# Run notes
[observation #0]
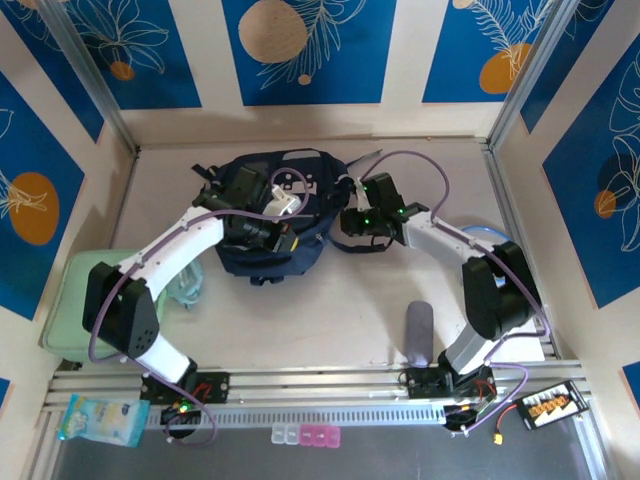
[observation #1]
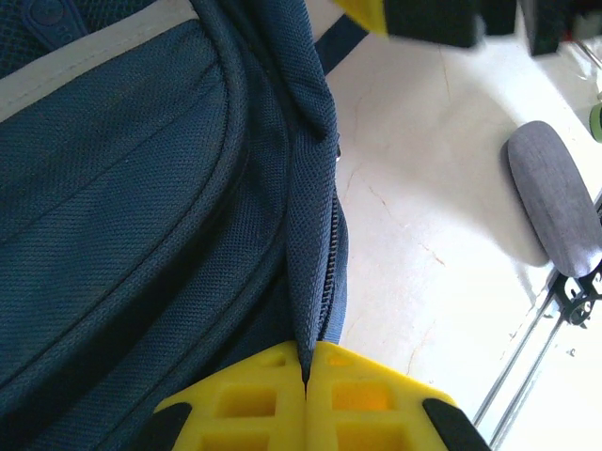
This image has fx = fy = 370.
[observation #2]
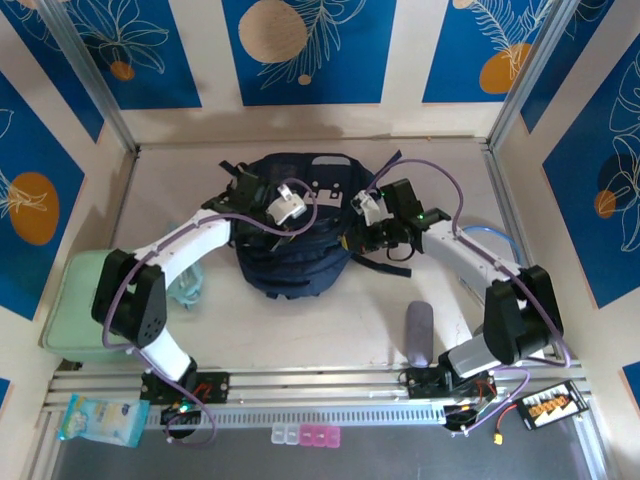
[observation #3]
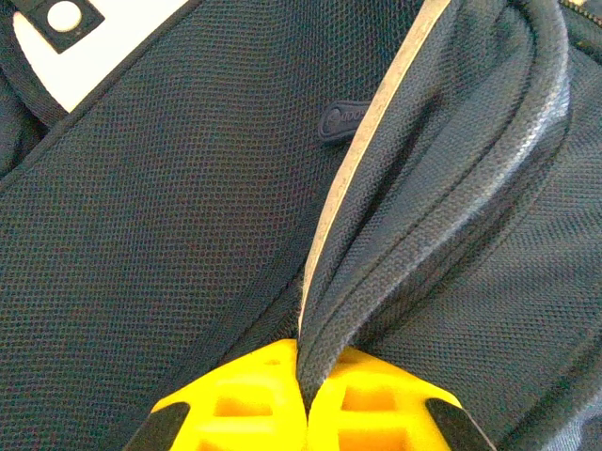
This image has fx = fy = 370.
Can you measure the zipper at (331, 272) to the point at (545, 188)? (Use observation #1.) 0.338m
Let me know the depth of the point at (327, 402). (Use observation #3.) Roughly 0.063m from the viewpoint.
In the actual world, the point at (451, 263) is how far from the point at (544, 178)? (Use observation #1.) Straight line: 0.129m.
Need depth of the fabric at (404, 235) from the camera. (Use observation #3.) About 0.067m.
